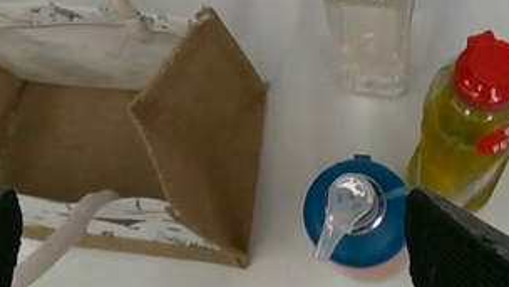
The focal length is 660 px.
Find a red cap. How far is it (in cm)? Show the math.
Location: (491, 67)
Endpoints: (474, 103), (508, 43)
Size in pixels = sqrt((508 - 474)^2 + (103 - 43)^2) = 69 px
Physical size: about 2.8 cm
Depth = focal length * physical size / size in pixels = 660 * 2.8 / 69 = 26.8 cm
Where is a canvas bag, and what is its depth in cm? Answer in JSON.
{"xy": [49, 101], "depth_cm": 54.8}
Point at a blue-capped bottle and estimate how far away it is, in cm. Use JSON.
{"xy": [354, 203], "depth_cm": 29.0}
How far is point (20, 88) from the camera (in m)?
0.534
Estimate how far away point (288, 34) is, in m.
0.519
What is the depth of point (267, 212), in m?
0.480
